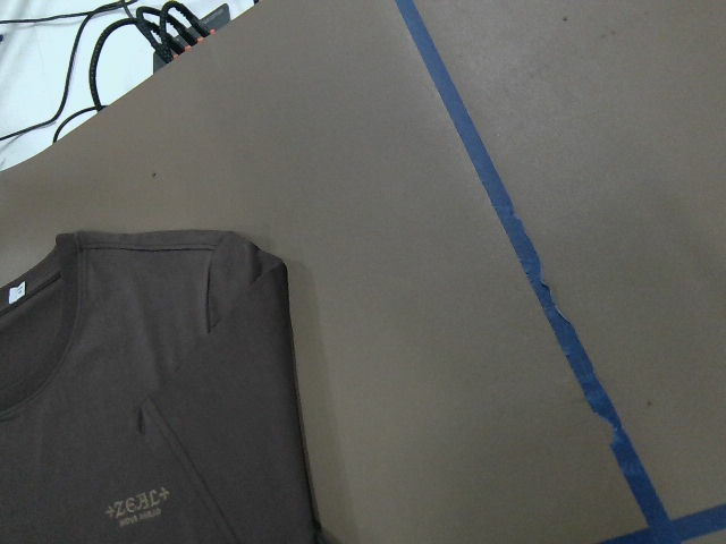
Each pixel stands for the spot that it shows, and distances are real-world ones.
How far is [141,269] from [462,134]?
24.2 cm

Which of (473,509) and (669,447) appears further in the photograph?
(473,509)

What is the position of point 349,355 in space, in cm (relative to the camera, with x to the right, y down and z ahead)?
(-0.9, 5.1, 31.4)

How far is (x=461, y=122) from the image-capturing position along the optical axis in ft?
1.02

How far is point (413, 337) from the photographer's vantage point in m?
0.30

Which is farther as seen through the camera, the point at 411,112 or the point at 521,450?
the point at 411,112

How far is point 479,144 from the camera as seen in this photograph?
0.31m

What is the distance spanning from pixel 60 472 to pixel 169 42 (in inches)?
14.54

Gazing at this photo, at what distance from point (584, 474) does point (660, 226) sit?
0.13 metres

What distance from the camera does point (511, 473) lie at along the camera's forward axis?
272 mm

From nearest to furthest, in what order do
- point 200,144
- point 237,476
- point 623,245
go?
point 623,245, point 237,476, point 200,144

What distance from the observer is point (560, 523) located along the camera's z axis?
0.854 feet

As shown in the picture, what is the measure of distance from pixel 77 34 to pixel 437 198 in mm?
524

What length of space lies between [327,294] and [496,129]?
0.14 m

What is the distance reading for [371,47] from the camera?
341mm

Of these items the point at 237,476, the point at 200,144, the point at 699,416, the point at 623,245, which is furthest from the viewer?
the point at 200,144

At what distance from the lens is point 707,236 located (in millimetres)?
258

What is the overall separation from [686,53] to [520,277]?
0.476ft

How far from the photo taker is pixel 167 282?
36.8cm

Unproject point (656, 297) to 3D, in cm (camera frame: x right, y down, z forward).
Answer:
(14.6, 1.4, 26.1)

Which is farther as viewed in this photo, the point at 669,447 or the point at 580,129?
the point at 580,129

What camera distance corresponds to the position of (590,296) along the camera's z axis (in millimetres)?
272

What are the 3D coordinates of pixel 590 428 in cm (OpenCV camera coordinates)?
(11.3, 8.0, 26.2)
